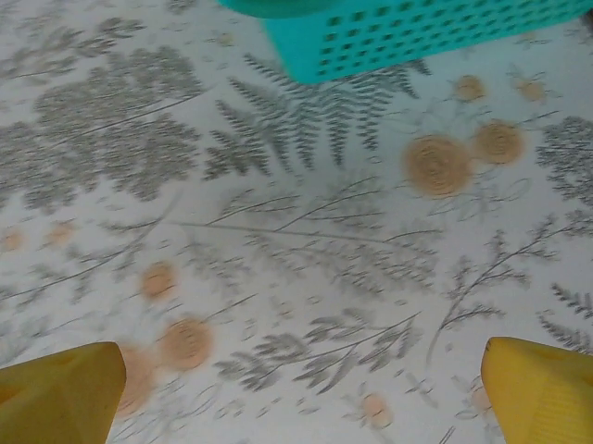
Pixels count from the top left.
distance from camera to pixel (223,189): 8.5 in
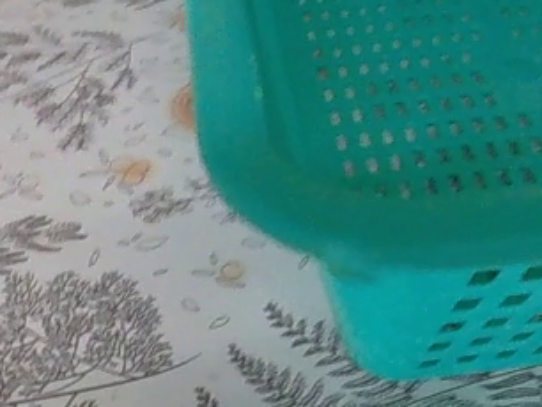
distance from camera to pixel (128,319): 8.8 in
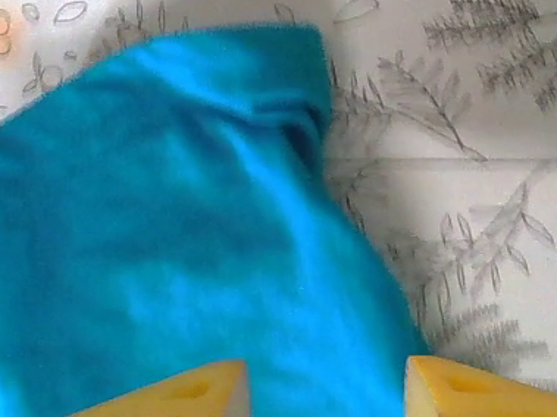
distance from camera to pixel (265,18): 5.6 in
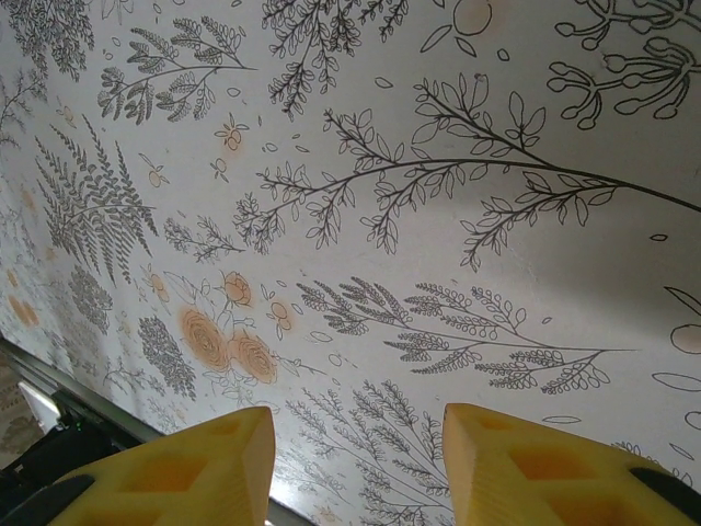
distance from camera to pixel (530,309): 4.6 in
